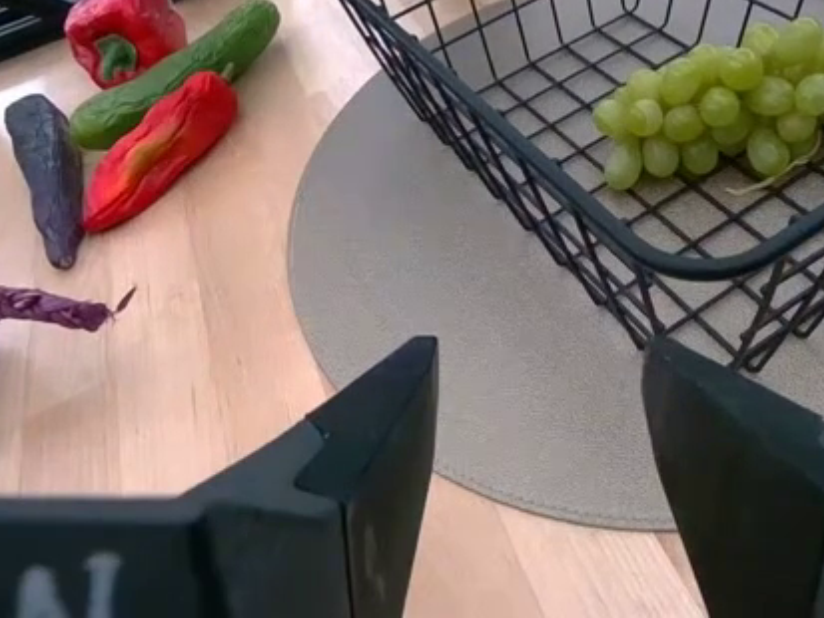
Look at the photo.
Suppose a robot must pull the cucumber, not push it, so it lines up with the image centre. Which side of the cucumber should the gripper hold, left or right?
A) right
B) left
A) right
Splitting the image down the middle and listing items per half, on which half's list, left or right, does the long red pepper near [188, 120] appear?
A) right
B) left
B) left
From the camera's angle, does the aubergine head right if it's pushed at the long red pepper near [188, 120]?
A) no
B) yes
B) yes
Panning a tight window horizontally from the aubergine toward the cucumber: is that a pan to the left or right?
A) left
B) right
B) right
